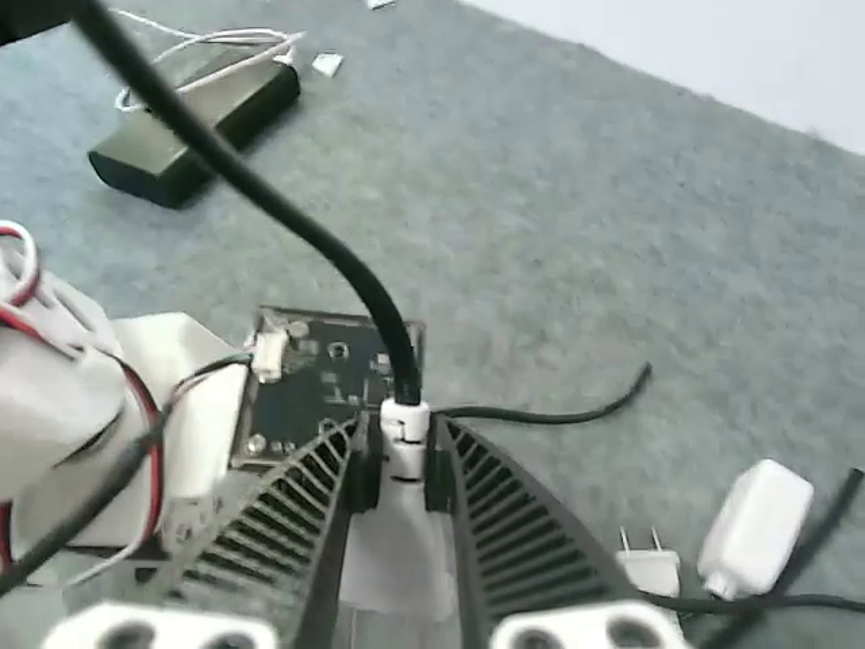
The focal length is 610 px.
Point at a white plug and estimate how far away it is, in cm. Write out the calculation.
Pixel: (749, 544)
Edge pixels: (722, 598), (788, 469)
Span in the image = √((788 - 722)² + (598 - 469)²) = 145 px
True span ≈ 5.6 cm
Distance from the camera = focal length × true span / span in the image = 610 × 5.6 / 145 = 23.6 cm
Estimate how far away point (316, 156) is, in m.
0.41
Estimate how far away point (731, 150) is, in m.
0.41
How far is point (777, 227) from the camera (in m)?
0.36
